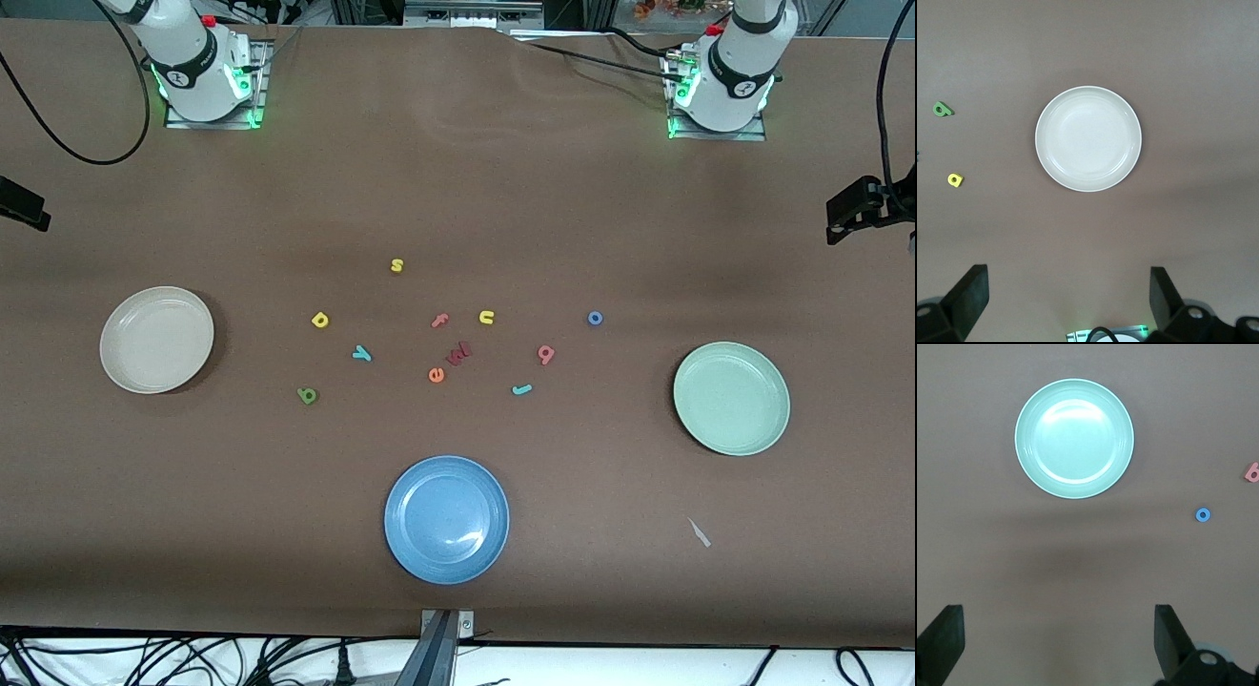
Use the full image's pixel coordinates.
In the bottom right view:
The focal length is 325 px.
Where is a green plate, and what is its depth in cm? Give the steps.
Position in the image: (1074, 438)
Opposite edges: (1065, 379), (1082, 498)
Span in the image = sqrt((1082 - 1065)^2 + (498 - 379)^2) = 120 px
Actual span ≈ 19.7 cm
Distance = focal length * actual span / span in the image = 325 * 19.7 / 120 = 53.4 cm
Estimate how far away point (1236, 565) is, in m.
0.593
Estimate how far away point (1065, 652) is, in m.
0.620
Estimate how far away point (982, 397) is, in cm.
54.6
